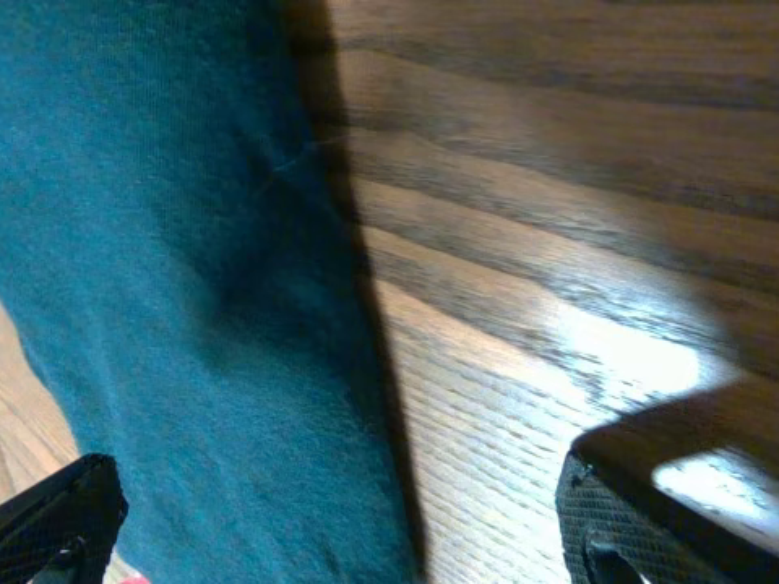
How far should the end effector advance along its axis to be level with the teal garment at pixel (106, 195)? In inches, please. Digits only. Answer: 1.3
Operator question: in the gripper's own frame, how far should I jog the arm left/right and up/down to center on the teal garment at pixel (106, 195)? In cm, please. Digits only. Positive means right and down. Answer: -4.5, -4.3
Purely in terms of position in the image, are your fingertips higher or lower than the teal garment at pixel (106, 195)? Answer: lower
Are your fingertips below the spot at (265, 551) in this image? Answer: no
